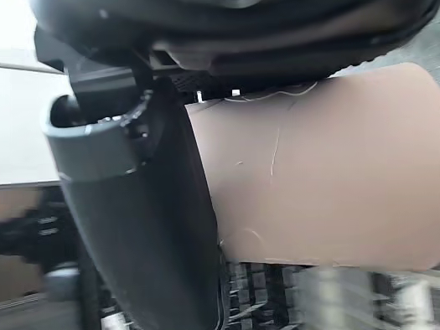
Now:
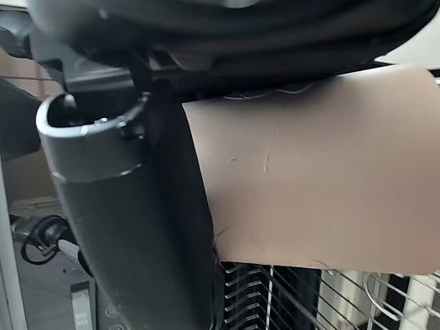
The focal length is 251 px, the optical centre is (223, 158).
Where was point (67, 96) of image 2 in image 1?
on the gripper
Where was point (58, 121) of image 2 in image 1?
on the gripper
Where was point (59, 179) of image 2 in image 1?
on the gripper
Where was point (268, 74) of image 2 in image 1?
on the gripper
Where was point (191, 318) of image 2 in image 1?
on the gripper
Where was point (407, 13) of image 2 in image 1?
on the gripper
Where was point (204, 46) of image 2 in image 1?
on the gripper
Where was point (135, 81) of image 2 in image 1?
on the gripper
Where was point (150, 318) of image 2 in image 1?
on the gripper
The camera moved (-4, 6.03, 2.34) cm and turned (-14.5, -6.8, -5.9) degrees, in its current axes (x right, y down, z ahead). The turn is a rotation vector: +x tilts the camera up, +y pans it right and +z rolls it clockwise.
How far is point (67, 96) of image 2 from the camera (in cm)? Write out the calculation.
In image 1: it moves with the camera, so can't triangulate
Depth ≈ 5.5 cm
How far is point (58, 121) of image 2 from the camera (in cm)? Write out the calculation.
In image 1: it moves with the camera, so can't triangulate
Depth ≈ 5.2 cm
